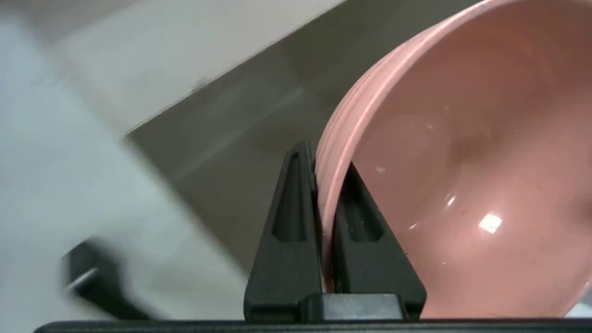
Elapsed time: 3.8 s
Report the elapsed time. The elapsed time is 3.8 s.
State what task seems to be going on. The gripper seems to be picking up or moving a pink bowl held by its rim.
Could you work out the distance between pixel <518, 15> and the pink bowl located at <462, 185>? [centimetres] 8.7 cm
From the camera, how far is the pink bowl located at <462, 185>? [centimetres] 16.6 cm
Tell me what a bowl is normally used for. A bowl is normally used for holding or serving food.
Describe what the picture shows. A close-up view shows a black two-fingered gripper pinching the rim of a shiny pink bowl, with a blurry grey and whitish background behind it.
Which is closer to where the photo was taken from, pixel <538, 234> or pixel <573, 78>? pixel <573, 78>
